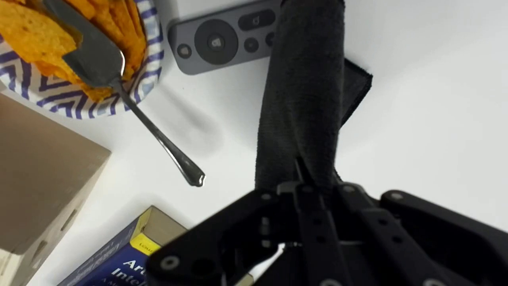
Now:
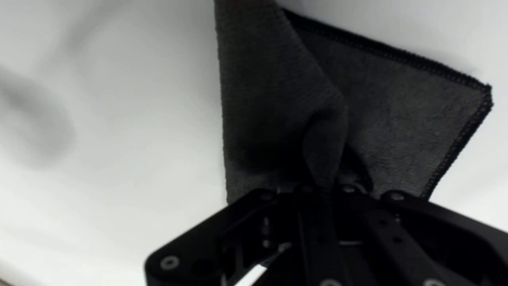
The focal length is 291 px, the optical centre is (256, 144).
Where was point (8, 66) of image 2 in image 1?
[195, 109]
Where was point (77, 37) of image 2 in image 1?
[234, 98]
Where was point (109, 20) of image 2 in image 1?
[252, 91]
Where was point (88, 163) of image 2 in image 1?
[224, 157]
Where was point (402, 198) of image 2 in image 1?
on the gripper
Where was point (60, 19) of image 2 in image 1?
[228, 89]
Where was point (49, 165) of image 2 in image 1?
[203, 157]
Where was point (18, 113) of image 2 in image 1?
[194, 130]
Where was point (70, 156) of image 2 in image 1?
[215, 153]
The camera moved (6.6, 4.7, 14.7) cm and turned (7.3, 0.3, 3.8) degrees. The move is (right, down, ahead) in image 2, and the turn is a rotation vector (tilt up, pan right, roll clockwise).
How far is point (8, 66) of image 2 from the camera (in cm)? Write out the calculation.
Same point in image 1: (195, 109)
Lens distortion: small
Corrected for the turn = (195, 109) rotated by (-7.3, -0.3, -3.8) degrees = (193, 150)
Disparity in x = 193 - 8 = 185 px
Pixels from centre = 193 - 256 = -63 px
Depth = (focal length × move right - pixels from centre × move ahead) / disparity = (291 × 6.6 - (-63) × 14.7) / 185 = (1920.6 - (-926.1)) / 185 = 2846.7 / 185 = 15.4 cm
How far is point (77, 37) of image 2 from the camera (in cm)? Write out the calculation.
Same point in image 1: (234, 98)
Lens distortion: small
Corrected for the turn = (234, 98) rotated by (-7.3, -0.3, -3.8) degrees = (231, 137)
Disparity in x = 231 - 77 = 154 px
Pixels from centre = 231 - 256 = -25 px
Depth = (focal length × move right - pixels from centre × move ahead) / disparity = (291 × 6.6 - (-25) × 14.7) / 154 = (1920.6 - (-367.5)) / 154 = 2288.1 / 154 = 14.9 cm
